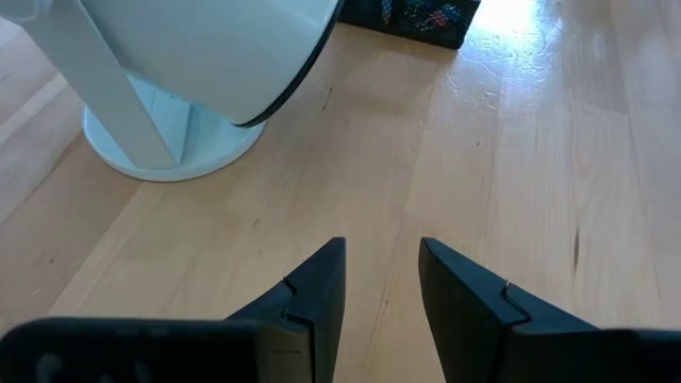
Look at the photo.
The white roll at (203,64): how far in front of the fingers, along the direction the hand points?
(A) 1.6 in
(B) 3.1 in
(A) 1.6 in
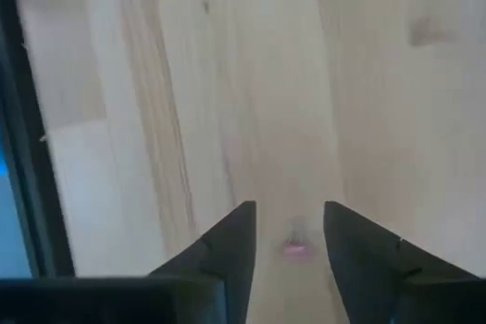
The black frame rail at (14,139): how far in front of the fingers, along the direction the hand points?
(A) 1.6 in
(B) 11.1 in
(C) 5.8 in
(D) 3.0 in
(D) 3.0 in
